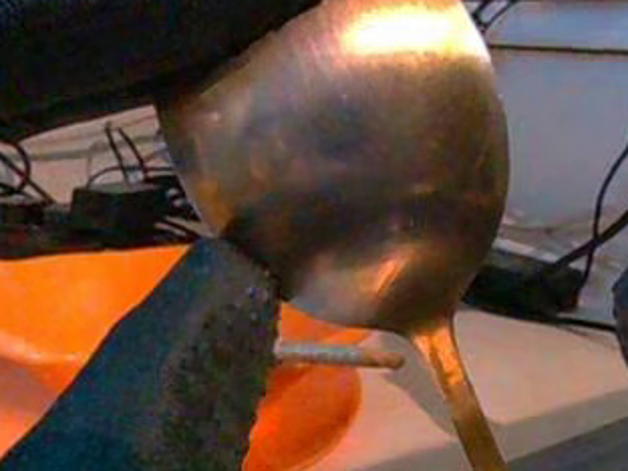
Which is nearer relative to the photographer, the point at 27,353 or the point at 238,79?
the point at 238,79

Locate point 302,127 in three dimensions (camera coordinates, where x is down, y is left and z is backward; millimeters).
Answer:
(-15, 1, -109)

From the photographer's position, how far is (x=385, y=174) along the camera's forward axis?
11.1 centimetres

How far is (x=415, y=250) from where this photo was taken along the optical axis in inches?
4.64

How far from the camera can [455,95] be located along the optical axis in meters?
0.114

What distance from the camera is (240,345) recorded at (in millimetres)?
92

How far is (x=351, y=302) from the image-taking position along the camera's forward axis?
0.121m

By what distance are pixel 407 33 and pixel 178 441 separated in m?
0.064

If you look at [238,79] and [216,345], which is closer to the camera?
[216,345]

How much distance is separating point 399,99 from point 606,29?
497 mm

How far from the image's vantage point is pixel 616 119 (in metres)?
0.557

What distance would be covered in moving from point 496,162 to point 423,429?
326 mm

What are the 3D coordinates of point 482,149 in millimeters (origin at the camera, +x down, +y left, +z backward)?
(-13, -25, -119)

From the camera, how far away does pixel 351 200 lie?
0.368ft

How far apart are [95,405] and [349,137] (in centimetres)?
5.1

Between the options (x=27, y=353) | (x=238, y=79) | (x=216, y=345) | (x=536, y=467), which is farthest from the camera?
(x=536, y=467)

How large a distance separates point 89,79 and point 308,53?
0.028 metres

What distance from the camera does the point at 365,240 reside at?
115mm

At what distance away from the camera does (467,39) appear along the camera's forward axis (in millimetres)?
115

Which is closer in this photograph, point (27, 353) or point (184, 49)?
point (184, 49)

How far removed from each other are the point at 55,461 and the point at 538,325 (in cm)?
54.2

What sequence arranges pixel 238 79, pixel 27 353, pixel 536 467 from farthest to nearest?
pixel 536 467
pixel 27 353
pixel 238 79

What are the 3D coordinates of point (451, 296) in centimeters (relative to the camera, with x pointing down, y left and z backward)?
(0.9, -2.1, -12.5)
